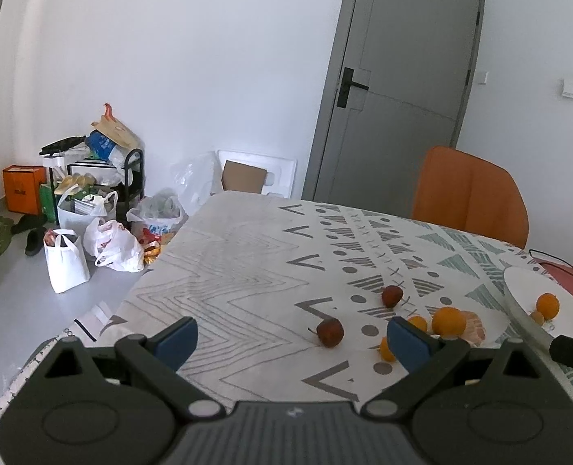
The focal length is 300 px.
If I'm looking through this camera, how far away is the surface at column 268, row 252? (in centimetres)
The camera is 37.6 cm from the surface at column 268, row 252.

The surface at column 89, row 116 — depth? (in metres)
1.546 m.

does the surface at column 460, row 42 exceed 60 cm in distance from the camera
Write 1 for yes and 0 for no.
1

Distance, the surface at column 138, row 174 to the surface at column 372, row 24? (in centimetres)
162.9 cm or so.

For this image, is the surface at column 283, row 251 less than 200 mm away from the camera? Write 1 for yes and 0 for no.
0

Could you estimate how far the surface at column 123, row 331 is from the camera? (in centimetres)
That's 21.6 cm.

